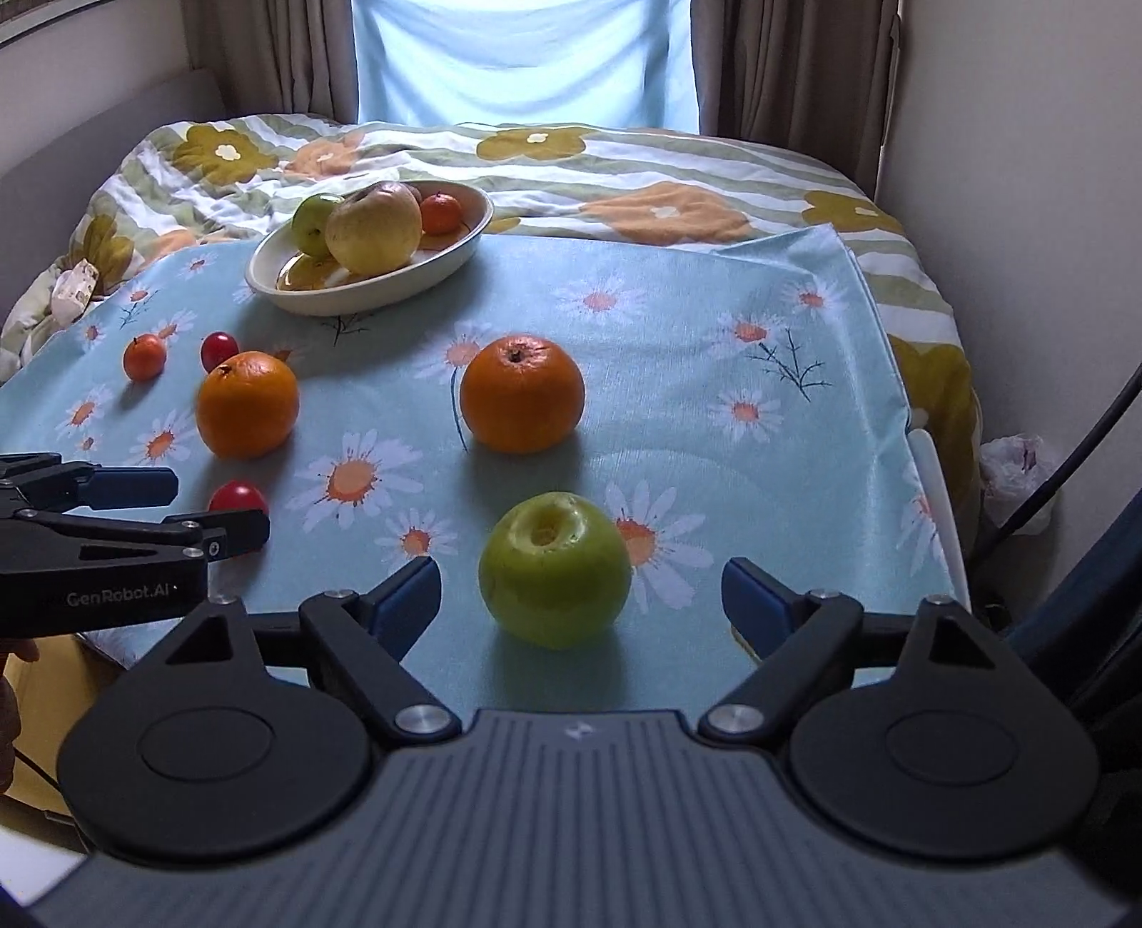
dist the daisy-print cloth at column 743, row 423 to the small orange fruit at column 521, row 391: 11 centimeters
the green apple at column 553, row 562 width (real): 5 centimeters
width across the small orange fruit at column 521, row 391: 6 centimeters
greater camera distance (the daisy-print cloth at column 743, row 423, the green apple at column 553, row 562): the daisy-print cloth
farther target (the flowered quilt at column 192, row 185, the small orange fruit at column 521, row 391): the flowered quilt
